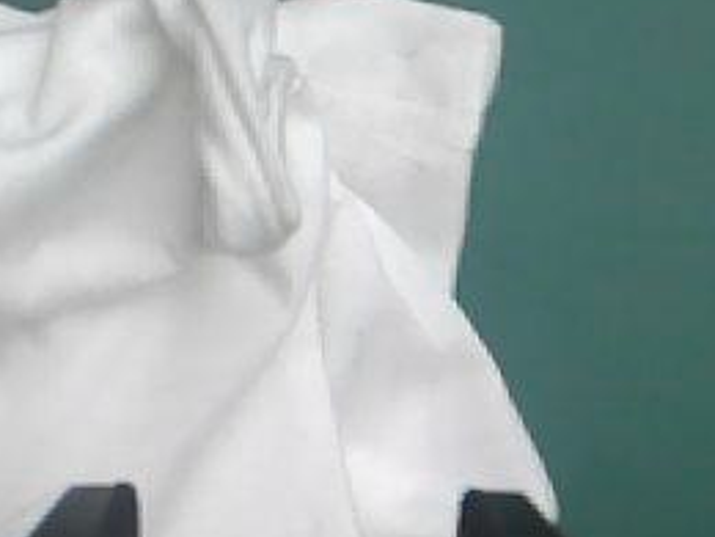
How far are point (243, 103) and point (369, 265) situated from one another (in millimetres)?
41

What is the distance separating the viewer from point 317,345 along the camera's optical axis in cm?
23.5

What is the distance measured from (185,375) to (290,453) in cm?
2.2

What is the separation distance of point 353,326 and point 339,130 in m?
0.035

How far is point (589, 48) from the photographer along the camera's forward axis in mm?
248

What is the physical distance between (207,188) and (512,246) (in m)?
0.059

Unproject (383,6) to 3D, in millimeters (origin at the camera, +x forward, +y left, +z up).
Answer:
(240, -5, 46)

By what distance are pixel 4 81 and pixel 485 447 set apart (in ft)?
0.349

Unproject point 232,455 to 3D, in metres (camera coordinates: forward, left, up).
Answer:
(0.233, 0.021, -0.032)

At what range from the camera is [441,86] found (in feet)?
0.796

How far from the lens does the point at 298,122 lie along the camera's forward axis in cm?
23.1

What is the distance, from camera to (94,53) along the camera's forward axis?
22.2cm

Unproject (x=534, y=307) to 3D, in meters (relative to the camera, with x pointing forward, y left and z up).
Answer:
(0.251, -0.032, -0.007)

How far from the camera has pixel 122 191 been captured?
8.99 inches

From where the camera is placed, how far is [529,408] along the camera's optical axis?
0.253 m

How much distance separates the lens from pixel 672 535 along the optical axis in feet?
0.848

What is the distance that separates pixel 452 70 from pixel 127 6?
0.193 feet

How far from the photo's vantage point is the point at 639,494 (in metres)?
0.257
